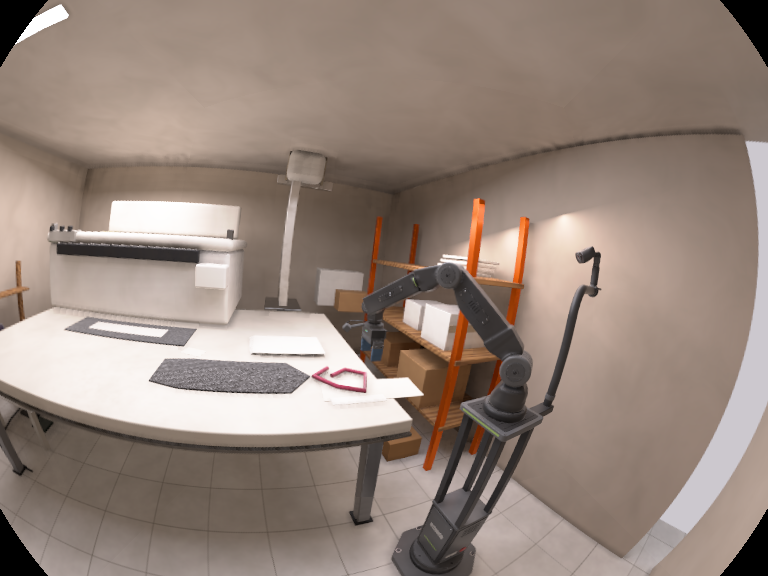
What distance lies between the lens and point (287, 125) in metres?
1.499

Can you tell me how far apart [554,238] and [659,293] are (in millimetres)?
688

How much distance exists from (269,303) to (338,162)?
1.432m

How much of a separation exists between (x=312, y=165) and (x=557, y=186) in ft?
6.035

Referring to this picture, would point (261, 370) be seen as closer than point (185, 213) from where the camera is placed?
Yes

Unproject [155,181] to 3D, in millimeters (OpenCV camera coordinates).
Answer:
(-2612, -1218, 2084)

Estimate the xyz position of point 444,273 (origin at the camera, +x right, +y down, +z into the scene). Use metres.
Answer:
(0.167, -0.040, 0.725)

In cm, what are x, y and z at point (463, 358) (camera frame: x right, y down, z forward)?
(43.0, 38.2, 136.8)

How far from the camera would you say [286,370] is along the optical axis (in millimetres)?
1095

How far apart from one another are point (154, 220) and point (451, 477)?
2936 millimetres

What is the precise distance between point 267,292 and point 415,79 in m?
2.639

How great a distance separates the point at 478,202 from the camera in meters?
1.225

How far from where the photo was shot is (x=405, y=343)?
7.282ft

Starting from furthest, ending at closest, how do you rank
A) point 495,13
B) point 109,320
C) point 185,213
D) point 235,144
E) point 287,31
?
point 185,213 > point 235,144 > point 109,320 > point 287,31 > point 495,13

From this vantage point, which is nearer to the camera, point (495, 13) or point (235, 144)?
point (495, 13)

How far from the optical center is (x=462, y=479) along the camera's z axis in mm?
1340

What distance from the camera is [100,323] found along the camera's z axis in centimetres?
94.8

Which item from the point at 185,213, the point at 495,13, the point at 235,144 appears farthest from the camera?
the point at 185,213

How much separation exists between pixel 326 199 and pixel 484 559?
11.306 feet

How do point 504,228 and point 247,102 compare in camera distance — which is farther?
point 504,228

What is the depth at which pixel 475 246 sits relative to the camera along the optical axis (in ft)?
4.103

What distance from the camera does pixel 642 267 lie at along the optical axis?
80.9cm

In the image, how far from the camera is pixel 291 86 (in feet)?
3.370
